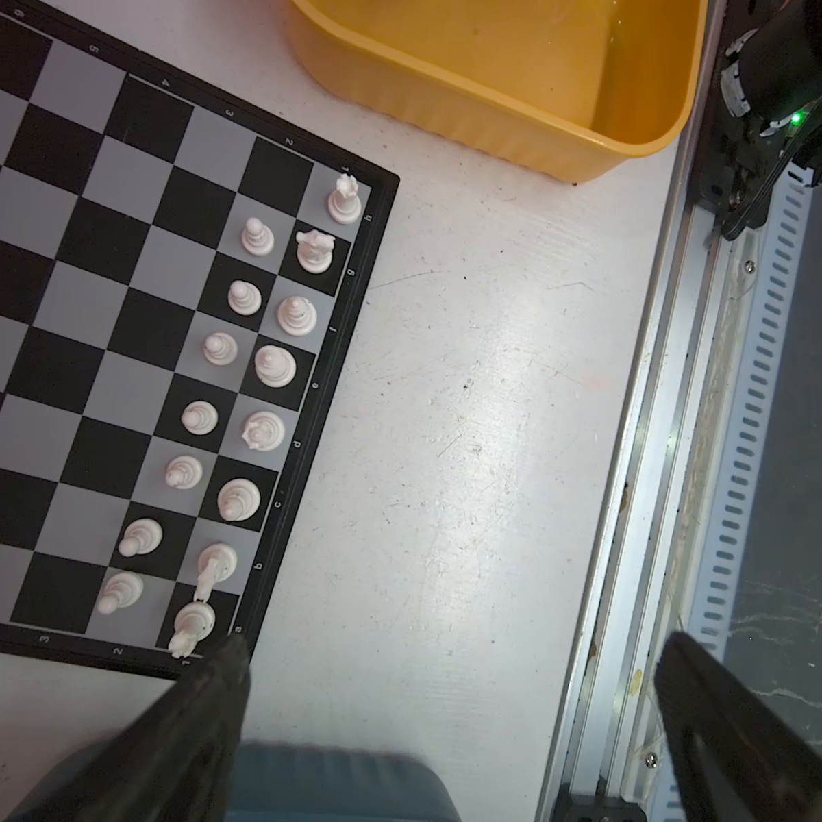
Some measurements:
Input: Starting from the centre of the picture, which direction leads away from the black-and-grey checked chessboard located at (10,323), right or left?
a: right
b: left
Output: a
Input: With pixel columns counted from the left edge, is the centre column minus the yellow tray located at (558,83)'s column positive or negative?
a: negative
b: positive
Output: a
